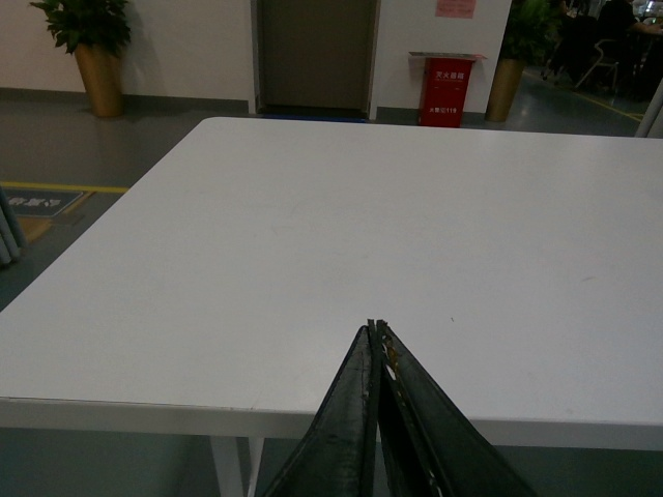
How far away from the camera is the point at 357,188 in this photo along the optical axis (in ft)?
1.649

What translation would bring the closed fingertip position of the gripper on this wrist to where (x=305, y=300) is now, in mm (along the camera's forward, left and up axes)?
(211, 29, -14)

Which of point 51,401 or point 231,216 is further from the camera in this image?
point 231,216

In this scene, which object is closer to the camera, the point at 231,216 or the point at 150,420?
the point at 150,420

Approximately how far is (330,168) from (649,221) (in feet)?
1.251

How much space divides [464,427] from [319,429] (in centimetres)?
2.4

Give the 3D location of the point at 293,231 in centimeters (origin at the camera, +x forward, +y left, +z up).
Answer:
(40.6, 3.7, 2.3)

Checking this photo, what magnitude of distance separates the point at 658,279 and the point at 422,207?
0.739 feet

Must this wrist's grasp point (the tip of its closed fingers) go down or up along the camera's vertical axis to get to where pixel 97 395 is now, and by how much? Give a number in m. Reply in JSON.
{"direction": "down", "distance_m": 0.059}

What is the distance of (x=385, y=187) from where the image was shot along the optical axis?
50.9cm

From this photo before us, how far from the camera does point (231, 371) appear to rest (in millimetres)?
250

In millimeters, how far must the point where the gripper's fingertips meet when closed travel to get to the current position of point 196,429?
177

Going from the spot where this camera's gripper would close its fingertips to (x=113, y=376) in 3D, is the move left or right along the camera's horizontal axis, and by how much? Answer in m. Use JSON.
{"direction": "left", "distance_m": 0.139}

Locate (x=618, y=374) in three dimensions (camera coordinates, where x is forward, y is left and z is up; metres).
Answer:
(0.261, -0.183, -0.076)

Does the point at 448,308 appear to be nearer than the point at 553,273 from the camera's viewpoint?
Yes

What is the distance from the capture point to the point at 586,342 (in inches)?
11.21

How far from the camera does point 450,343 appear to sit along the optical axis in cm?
27.8

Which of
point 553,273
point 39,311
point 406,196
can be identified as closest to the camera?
point 39,311

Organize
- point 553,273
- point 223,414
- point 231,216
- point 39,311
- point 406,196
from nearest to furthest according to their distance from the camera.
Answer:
point 223,414 → point 39,311 → point 553,273 → point 231,216 → point 406,196

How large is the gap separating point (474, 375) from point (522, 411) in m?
0.033

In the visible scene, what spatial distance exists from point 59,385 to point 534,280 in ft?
1.154

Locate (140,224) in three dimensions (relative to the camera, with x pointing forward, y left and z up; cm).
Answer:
(40.8, 18.9, 3.0)

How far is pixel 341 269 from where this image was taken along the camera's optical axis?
1.150 ft

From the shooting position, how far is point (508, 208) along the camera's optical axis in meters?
0.472

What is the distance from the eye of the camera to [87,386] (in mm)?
238

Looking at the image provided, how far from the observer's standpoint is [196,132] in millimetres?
693

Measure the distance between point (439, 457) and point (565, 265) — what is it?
365 millimetres
